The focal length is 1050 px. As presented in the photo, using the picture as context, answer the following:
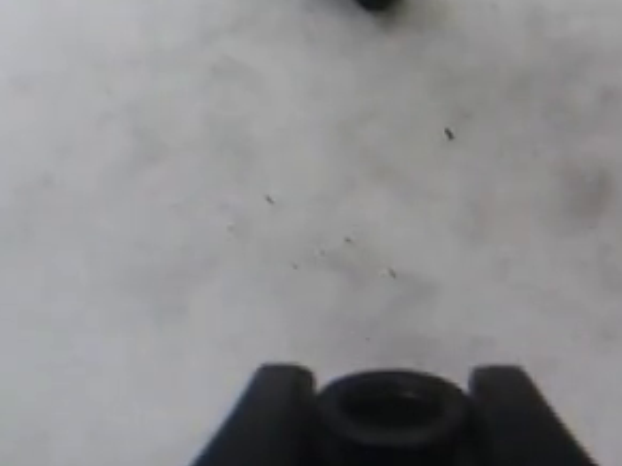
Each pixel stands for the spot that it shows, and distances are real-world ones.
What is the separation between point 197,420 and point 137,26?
0.121 metres

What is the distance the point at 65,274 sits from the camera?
0.259 metres

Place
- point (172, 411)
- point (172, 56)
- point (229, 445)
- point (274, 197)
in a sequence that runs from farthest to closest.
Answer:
point (172, 56) > point (274, 197) > point (172, 411) > point (229, 445)

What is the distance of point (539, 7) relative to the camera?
0.275 metres

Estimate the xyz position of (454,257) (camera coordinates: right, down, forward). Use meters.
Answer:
(0.033, 0.006, 0.242)

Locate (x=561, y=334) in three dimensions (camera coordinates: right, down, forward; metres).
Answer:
(0.055, 0.022, 0.227)

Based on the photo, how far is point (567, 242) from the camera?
238 millimetres

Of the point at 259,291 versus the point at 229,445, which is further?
the point at 259,291

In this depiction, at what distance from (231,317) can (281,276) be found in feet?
0.048

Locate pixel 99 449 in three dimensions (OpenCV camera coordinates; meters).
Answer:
(-0.045, 0.046, 0.234)

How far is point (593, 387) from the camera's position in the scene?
0.720ft

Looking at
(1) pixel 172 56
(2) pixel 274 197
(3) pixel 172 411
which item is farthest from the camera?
(1) pixel 172 56

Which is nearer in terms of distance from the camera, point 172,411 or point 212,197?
point 172,411

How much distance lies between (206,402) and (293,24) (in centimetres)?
11.0

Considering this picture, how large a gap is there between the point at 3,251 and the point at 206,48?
0.076 m

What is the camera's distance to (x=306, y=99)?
0.274 metres

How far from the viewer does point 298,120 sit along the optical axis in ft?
0.888

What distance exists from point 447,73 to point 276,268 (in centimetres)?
6.9

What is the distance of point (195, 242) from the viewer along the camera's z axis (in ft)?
0.844

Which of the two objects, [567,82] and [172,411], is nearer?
[172,411]

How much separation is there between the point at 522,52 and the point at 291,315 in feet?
0.304

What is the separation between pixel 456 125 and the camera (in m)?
0.260

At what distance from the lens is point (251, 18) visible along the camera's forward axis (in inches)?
11.50
